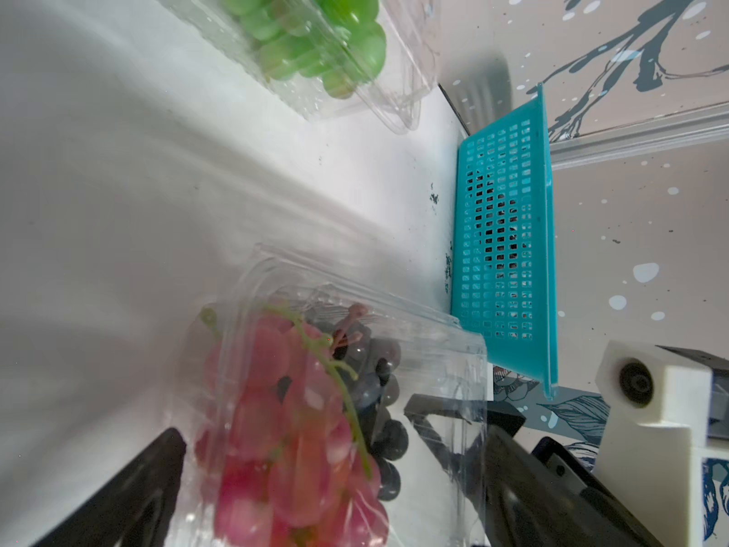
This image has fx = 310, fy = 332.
> How far do you have to raise or lower the gripper, in its own frame, to point straight at the container @ column 219, row 511? No need to be exact.
down 9 mm
> Compute the distance along the gripper's forward axis from the finger tips to the turquoise basket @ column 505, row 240.
A) 485 mm
B) 274 mm
C) 859 mm
B)
> You're trying to reach the container @ column 219, row 511. Move left or right?
A) left
B) right
A)
> Which way is the turquoise basket, left or right of the gripper jaws?
A) right
B) left
A)
